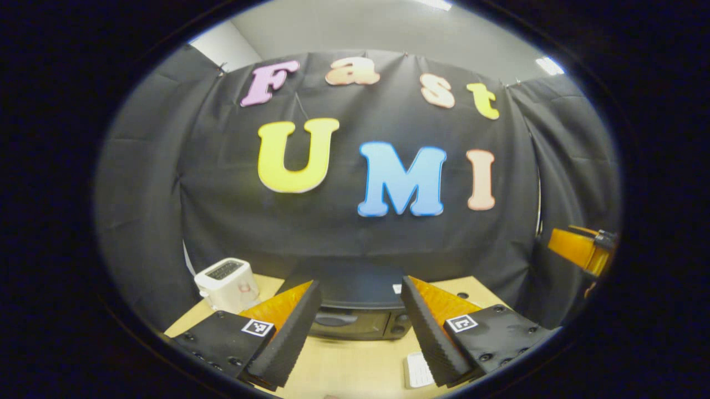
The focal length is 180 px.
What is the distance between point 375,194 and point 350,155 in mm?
197

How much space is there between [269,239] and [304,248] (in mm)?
169

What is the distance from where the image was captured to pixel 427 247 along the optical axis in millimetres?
707

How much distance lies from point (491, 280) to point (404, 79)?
131.4 cm

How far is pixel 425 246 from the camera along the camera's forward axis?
706 mm

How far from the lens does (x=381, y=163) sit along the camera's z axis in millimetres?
670

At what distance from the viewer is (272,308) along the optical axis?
0.088 m

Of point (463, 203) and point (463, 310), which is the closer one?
point (463, 310)

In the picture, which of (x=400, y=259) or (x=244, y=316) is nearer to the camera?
(x=244, y=316)

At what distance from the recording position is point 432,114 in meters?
0.641

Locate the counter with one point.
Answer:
(355, 368)

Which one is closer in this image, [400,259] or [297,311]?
[297,311]

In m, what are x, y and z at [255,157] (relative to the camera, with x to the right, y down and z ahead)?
(-0.433, -0.224, 0.656)

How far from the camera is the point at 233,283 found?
39.5 centimetres

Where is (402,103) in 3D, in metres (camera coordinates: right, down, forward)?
(0.198, -0.487, 0.635)

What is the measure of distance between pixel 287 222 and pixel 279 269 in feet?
0.903

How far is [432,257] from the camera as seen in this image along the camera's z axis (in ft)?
2.344

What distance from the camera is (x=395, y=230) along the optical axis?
2.289 ft
